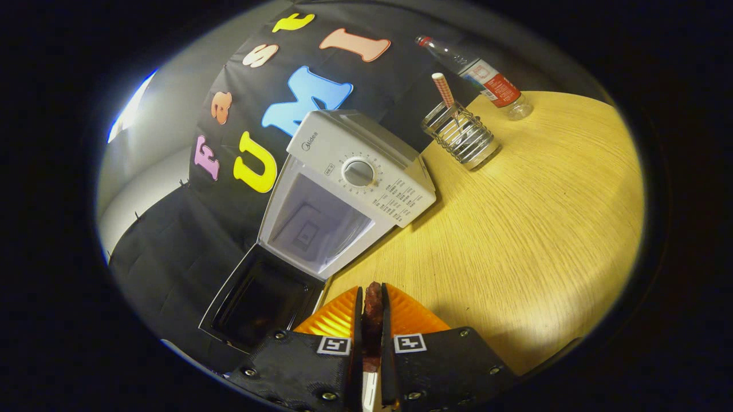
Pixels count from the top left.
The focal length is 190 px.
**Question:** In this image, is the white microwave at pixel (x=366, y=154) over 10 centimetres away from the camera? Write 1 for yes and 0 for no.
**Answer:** 1

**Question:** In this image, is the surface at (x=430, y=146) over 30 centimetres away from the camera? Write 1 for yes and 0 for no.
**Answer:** 1

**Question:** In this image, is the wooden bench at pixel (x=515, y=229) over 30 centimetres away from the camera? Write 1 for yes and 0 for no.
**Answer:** 0

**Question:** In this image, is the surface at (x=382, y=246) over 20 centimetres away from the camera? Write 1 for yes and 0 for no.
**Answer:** 1

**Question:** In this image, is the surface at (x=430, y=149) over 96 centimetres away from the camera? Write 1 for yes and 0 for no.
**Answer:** 0

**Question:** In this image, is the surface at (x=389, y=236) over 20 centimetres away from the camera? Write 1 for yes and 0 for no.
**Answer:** 1

